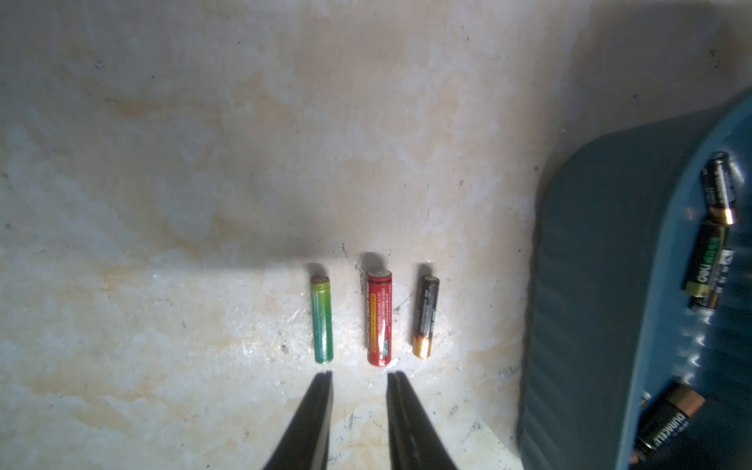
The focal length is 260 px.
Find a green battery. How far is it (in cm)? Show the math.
Pixel: (321, 321)
Edges: (319, 274), (323, 363)
Apparent span = sqrt((323 - 319)**2 + (363 - 274)**2) = 89 px
Physical span ~ 4.4 cm
Distance from the camera = focal length * physical span / apparent span = 260 * 4.4 / 89 = 12.9 cm
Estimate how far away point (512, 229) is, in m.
0.150
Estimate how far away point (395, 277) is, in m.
0.145
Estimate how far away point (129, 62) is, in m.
0.109
